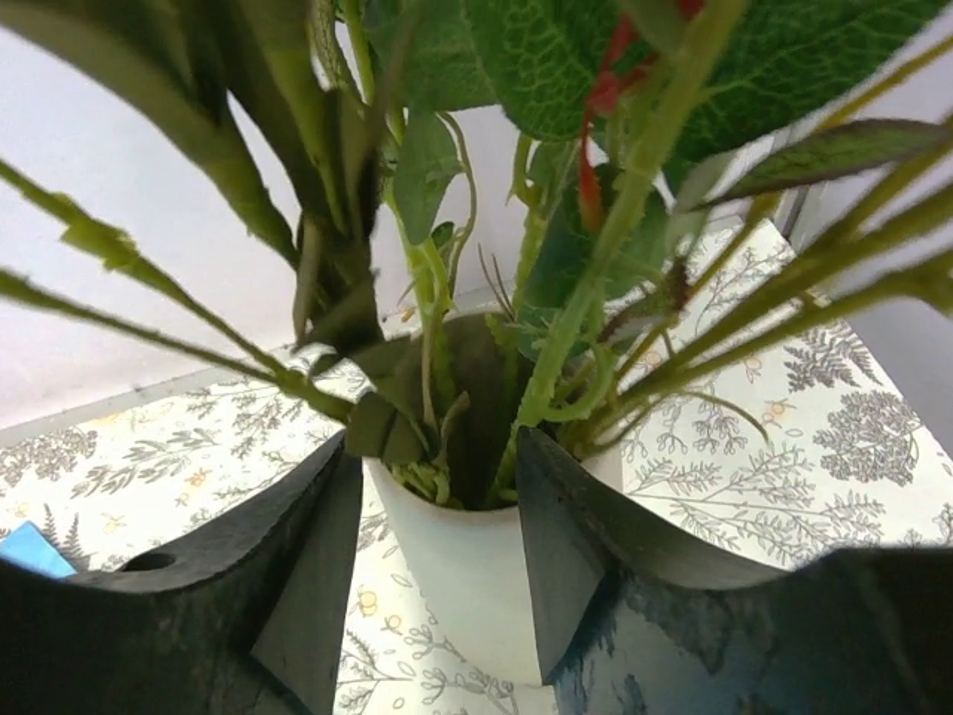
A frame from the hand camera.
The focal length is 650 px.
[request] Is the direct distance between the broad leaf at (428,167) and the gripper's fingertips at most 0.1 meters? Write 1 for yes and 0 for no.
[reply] 1
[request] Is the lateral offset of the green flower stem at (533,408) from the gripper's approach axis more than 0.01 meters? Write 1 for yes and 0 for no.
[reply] 1
